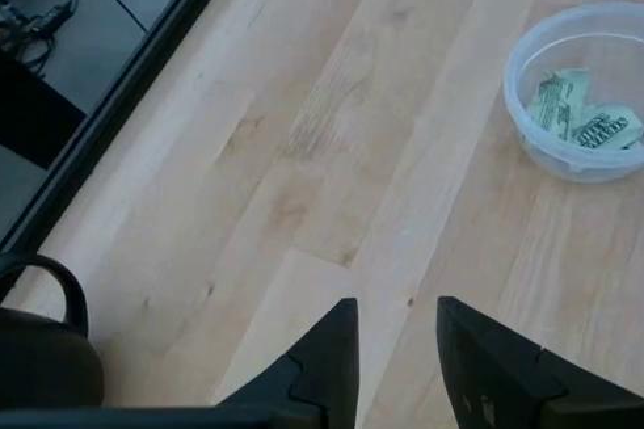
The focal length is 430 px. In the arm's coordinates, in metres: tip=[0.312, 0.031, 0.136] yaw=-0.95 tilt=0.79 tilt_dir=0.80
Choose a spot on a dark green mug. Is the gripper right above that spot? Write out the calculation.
Dark green mug: pixel (15, 358)
Where the gripper would land: (420, 373)
Offset right in the image ≈ -0.207 m
Offset up in the image ≈ 0.005 m
Image right, in the arm's axes = (cos(yaw), sin(yaw)) = (cos(-0.95), sin(-0.95)) = (0.582, -0.813)
Image up, in the arm's axes = (-sin(yaw), cos(yaw)) = (0.813, 0.582)
Move = offset right · image right + offset up · image up = -0.207 · (0.582, -0.813) + 0.005 · (0.813, 0.582) = (-0.116, 0.171) m
Goal = tip + move = (0.312, 0.031) + (-0.116, 0.171) = (0.196, 0.202) m
Distance to move = √((-0.116)² + 0.171²) = 0.207 m
Lined up (within 0.02 m)? 0.207 ≥ 0.02, so no
